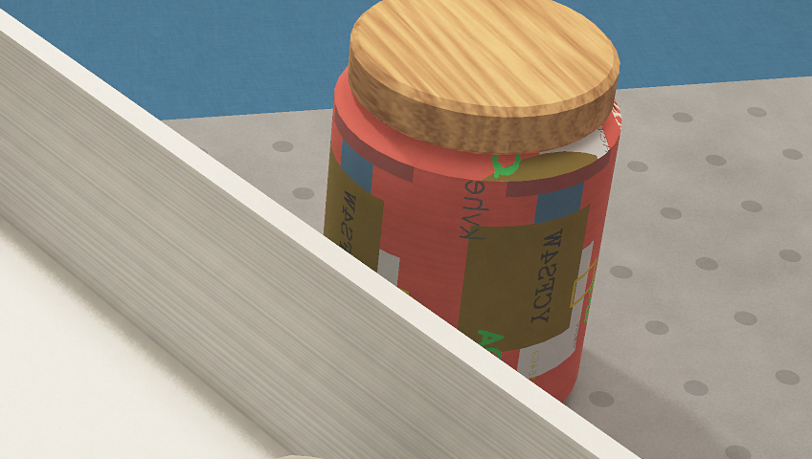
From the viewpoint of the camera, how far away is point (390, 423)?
1.646ft

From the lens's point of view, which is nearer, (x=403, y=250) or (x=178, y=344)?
(x=403, y=250)

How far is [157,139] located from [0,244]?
0.101 m

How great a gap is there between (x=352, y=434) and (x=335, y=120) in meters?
0.088

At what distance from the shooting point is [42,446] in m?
0.537

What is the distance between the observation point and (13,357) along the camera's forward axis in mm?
570

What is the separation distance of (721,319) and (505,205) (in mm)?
143

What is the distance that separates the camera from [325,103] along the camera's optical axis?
2.160m

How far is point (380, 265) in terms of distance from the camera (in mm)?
529

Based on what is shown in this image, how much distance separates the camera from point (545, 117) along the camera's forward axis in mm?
501

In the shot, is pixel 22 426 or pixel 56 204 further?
pixel 56 204

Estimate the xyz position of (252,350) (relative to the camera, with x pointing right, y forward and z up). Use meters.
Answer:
(-0.044, 0.541, -0.035)

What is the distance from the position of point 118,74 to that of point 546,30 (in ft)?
5.523

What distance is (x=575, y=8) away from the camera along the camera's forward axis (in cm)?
241.9

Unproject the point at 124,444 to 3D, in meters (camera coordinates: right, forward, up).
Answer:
(-0.081, 0.541, -0.062)

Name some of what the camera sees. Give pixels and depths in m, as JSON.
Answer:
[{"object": "jar", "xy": [480, 168], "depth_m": 0.505}]

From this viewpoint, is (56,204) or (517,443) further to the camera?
(56,204)

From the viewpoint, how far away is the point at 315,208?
0.658m
